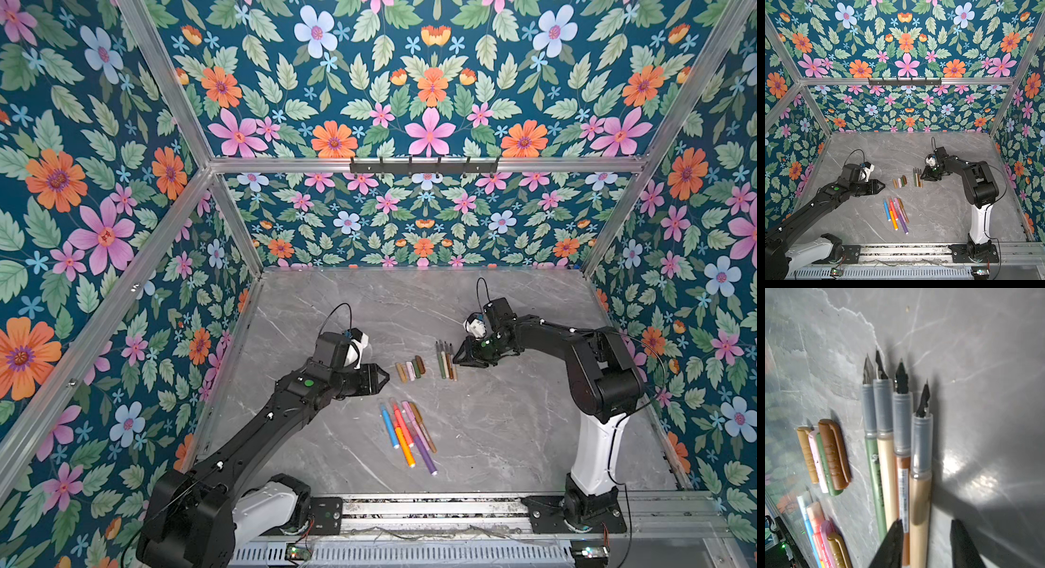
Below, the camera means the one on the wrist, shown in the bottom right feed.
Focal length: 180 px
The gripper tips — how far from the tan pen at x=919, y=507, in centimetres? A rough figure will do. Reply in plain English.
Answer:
Straight-line range from the fingertips to the tan pen at x=919, y=507: 1 centimeter.
